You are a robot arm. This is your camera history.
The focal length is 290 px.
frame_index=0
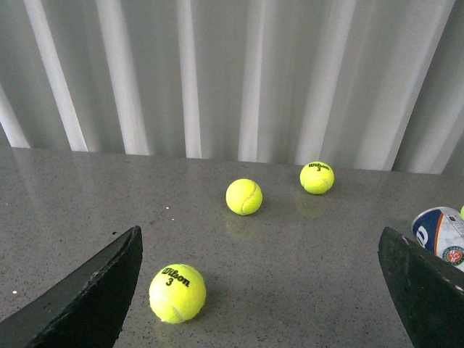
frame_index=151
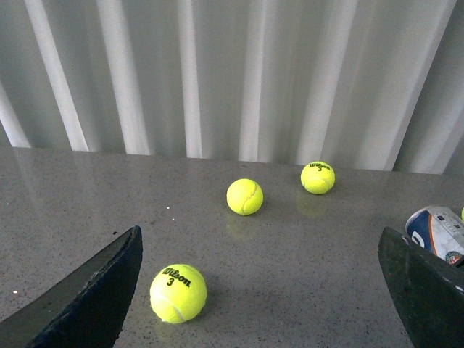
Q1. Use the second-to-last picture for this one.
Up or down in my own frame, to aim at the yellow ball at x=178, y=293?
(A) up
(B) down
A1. B

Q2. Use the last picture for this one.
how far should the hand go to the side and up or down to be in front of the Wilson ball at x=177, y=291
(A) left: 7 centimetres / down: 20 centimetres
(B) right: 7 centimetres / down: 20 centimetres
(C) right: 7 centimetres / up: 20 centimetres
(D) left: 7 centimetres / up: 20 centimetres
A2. A

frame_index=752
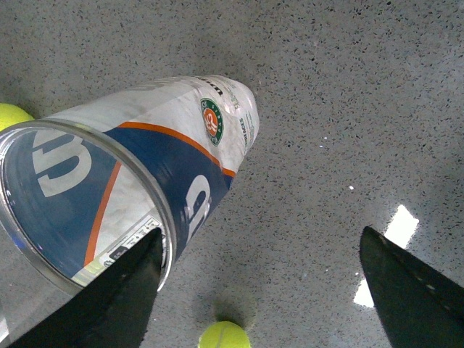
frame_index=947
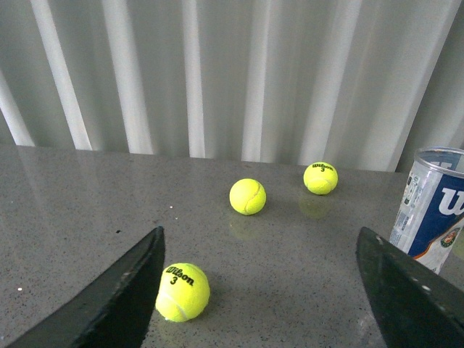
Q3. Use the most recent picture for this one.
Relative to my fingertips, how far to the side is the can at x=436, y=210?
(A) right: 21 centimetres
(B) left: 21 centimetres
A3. A

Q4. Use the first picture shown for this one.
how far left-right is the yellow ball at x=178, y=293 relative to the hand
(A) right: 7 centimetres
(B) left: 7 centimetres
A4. B

